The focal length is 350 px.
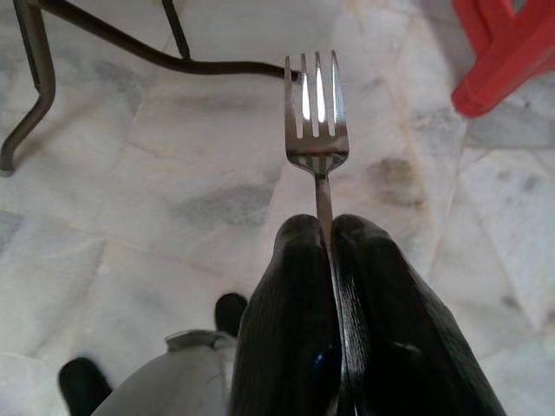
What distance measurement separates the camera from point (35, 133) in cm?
69.2

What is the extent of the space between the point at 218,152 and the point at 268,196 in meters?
0.129

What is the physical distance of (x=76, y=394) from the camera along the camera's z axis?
0.571 m

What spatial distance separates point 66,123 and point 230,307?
19.31 inches

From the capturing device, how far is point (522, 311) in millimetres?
613

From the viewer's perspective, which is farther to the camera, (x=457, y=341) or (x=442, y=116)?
(x=442, y=116)

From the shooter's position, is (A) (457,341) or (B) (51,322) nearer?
(A) (457,341)

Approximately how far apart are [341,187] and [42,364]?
2.020 feet

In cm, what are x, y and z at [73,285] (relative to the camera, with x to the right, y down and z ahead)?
(-37.4, 14.9, 62.8)

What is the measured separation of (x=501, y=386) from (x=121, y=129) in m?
0.834

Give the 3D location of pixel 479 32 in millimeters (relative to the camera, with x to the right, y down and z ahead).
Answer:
(338, -289, 587)

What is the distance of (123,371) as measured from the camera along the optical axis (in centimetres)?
59.6

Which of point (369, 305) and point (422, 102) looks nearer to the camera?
point (369, 305)

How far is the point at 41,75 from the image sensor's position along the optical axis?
489 millimetres

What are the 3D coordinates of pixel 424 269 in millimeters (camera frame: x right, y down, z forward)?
(263, 120, 630)

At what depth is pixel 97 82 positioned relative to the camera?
0.708 m

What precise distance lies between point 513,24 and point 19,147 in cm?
88.9

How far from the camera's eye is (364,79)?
69.4 cm

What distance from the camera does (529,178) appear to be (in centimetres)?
65.4

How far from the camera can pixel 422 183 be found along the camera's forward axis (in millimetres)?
654

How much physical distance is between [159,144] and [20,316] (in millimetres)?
399
